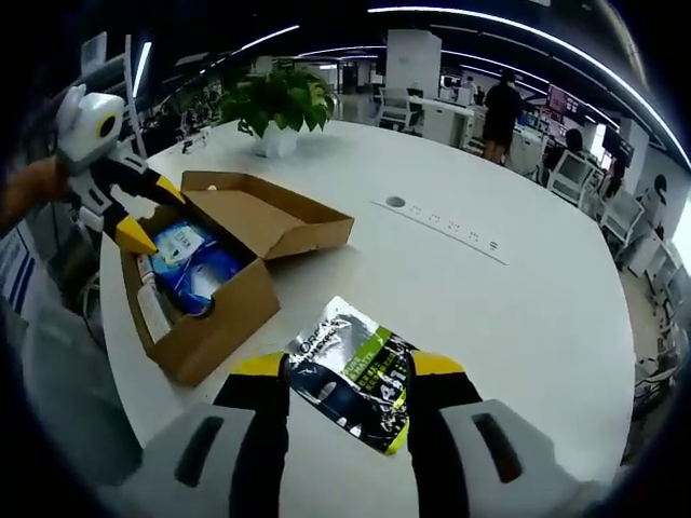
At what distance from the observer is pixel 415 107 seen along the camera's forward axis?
262.8 cm

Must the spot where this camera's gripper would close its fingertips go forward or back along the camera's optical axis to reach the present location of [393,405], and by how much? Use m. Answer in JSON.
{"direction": "forward", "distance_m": 0.058}

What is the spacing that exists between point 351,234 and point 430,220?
0.16 meters

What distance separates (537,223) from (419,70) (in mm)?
5429

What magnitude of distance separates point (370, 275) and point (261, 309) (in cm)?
15.1

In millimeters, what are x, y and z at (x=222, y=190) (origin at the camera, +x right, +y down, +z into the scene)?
(-257, -135, 412)

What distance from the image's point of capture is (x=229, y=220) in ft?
0.90

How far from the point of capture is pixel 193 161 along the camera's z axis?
745 mm

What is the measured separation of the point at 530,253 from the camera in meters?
0.34

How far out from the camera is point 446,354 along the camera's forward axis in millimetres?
224

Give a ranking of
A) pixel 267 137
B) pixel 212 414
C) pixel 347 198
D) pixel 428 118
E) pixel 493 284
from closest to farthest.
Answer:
pixel 212 414 → pixel 493 284 → pixel 347 198 → pixel 267 137 → pixel 428 118

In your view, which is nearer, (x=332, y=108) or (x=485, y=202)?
(x=485, y=202)

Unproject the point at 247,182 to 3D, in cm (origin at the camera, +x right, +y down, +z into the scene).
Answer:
(-21.2, -15.6, 44.1)

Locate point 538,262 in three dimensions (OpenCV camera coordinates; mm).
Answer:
(371, 15, 324)

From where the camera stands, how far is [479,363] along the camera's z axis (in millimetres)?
210

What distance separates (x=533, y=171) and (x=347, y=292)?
9.711 feet

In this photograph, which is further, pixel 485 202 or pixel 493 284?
pixel 485 202

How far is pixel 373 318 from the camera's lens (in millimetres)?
262

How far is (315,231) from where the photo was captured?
25.0cm

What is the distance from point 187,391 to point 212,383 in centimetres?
3.8

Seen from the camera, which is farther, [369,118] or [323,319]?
[369,118]

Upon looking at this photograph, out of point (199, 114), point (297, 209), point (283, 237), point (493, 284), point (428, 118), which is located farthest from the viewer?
point (199, 114)

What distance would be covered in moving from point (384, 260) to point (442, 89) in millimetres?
5748

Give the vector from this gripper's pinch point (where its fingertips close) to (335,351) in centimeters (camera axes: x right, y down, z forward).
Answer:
(-2.3, 4.9, 10.3)

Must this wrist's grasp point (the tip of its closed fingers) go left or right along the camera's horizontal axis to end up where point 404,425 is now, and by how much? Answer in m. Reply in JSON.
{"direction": "right", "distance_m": 0.045}

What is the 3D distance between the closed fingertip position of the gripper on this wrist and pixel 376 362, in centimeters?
11.3

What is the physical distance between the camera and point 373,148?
0.71 metres
